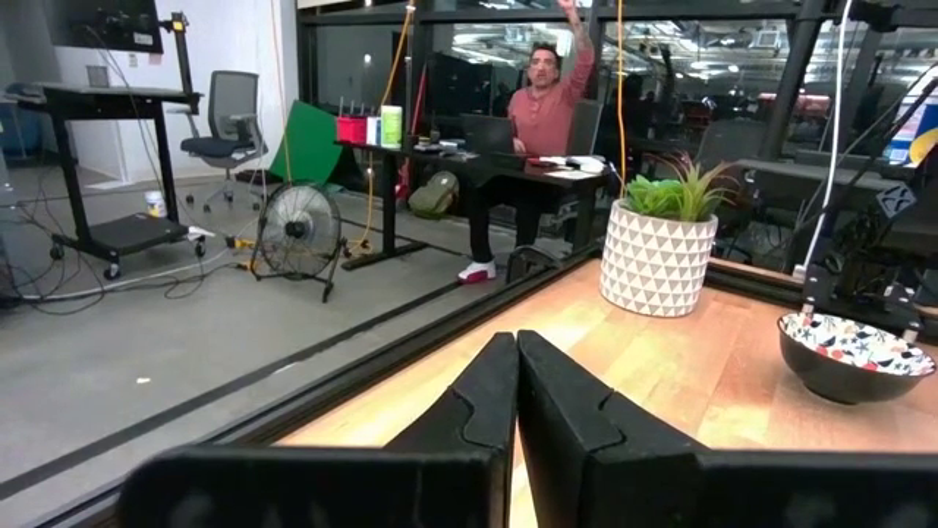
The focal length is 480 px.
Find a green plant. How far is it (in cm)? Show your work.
Position in the image: (682, 198)
Edges: (634, 180), (724, 195)
Apparent size = √((724 - 634)² + (195 - 180)²) = 91 px
Physical size ≈ 11.1 cm
Distance from the camera = focal length · physical size / apparent size = 480 · 11.1 / 91 = 58.5 cm
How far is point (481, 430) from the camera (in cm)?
6.1
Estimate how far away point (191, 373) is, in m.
1.768
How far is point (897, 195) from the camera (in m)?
0.564
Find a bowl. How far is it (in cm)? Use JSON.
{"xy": [874, 357], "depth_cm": 46.6}
